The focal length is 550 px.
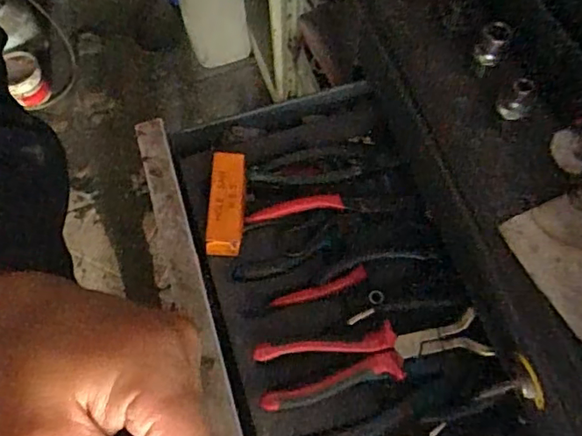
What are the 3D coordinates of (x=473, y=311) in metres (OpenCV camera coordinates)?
(0.133, 0.068, 0.399)

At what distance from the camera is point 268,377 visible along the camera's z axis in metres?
0.403

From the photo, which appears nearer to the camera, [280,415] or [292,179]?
[280,415]

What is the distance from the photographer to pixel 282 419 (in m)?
0.393

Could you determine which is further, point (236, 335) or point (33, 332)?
point (236, 335)

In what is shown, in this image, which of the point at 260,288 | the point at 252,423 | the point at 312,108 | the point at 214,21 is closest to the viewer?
the point at 252,423

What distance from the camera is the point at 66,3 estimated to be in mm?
1948

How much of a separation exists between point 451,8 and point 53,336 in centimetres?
36.3

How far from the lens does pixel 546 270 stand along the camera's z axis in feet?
1.071

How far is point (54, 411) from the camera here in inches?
7.64

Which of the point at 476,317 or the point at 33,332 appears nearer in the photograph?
the point at 33,332

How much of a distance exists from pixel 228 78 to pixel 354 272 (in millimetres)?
1374

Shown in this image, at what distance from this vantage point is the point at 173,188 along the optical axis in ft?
1.491

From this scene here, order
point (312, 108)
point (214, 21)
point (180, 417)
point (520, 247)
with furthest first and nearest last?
point (214, 21) → point (312, 108) → point (520, 247) → point (180, 417)

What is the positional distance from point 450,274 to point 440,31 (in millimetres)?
191

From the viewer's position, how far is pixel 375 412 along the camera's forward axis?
0.398 m

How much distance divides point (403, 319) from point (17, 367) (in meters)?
0.278

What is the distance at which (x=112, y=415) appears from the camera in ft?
0.656

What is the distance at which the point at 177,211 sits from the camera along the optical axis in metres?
0.442

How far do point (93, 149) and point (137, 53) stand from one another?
402 mm

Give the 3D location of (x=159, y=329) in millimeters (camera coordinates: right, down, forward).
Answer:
(-50, 43, 211)

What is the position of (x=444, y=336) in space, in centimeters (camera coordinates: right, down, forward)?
(11.2, 8.6, 39.9)

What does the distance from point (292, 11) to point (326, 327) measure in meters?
0.943
